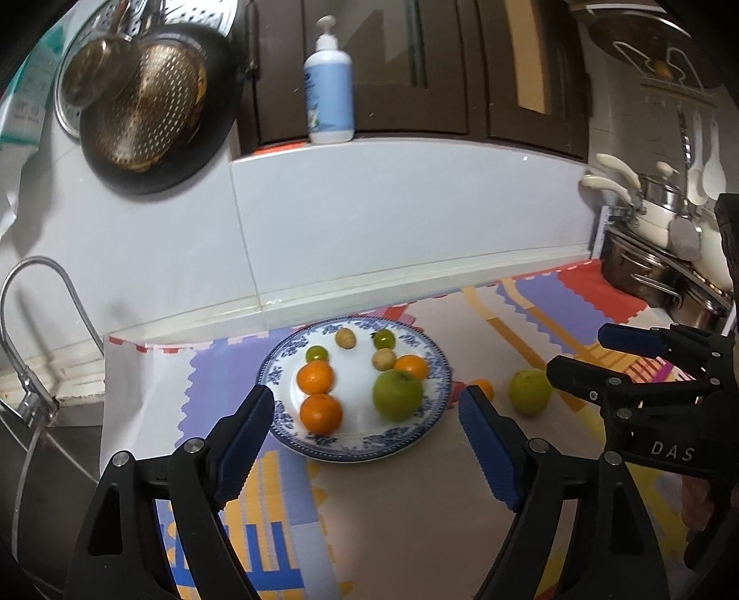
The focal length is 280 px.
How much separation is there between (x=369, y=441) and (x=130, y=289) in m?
0.379

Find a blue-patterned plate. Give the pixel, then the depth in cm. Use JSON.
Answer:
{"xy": [428, 365], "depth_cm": 31.3}

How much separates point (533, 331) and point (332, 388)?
0.292 metres

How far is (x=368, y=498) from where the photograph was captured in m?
0.199

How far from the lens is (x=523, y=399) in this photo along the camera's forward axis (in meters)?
0.236

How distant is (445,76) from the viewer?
323mm

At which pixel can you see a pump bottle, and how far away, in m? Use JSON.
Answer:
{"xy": [329, 92], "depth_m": 0.262}

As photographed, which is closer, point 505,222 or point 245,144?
point 245,144

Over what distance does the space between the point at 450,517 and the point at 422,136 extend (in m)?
0.478

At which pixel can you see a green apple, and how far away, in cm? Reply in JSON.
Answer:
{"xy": [397, 394], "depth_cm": 24.4}

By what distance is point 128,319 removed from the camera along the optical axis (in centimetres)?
32.2

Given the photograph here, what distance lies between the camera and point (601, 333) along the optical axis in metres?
0.151

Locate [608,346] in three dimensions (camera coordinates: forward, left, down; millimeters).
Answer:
(146, -173, 23)

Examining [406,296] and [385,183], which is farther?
[406,296]

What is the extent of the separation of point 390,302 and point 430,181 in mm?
186

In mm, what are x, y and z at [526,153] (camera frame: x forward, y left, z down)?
(361, -267, -265)

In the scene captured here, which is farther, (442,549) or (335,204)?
(335,204)

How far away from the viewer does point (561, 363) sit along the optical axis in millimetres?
122

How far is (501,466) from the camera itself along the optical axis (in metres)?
0.068

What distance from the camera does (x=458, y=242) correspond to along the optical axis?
0.420m
